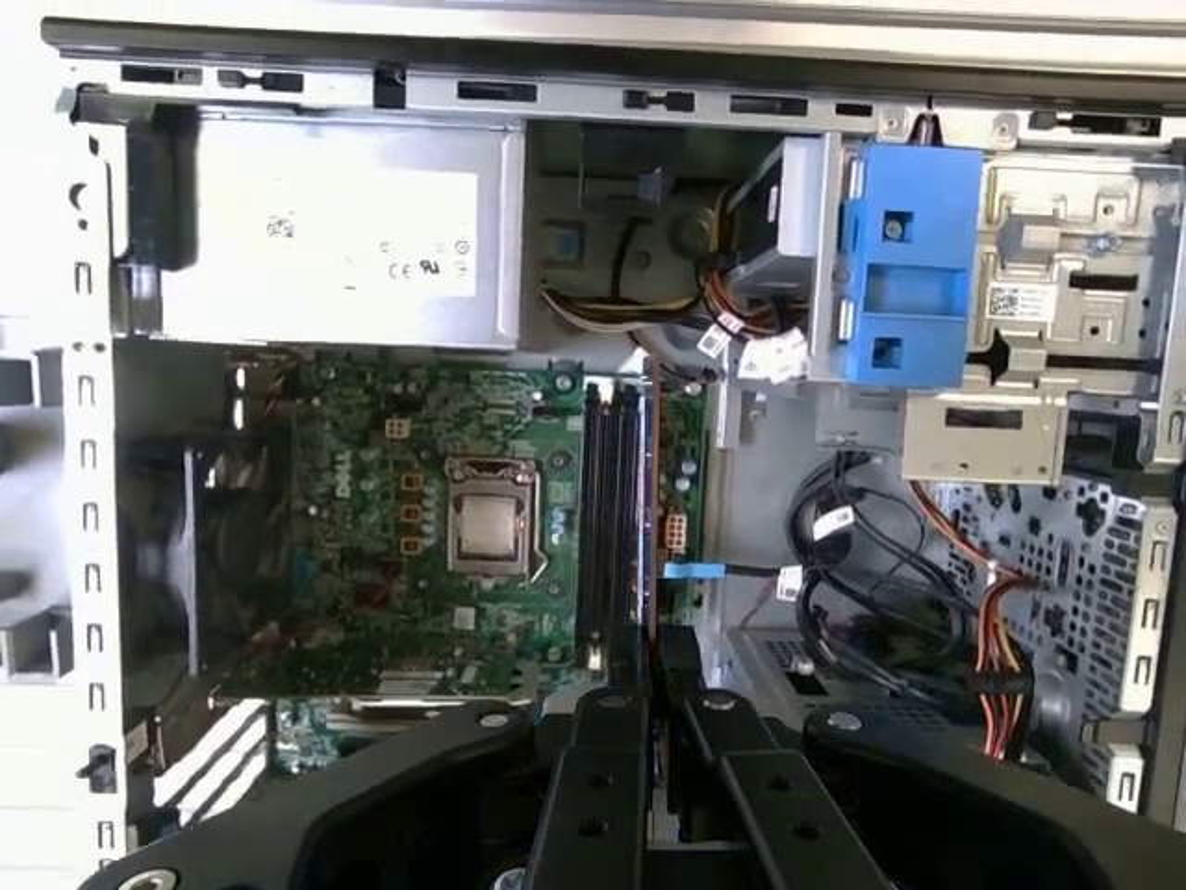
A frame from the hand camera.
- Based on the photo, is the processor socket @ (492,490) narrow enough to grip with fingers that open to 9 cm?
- Yes
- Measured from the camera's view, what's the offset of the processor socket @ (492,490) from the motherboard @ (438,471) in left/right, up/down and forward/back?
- Right by 3.1 cm, down by 1.0 cm, back by 0.2 cm
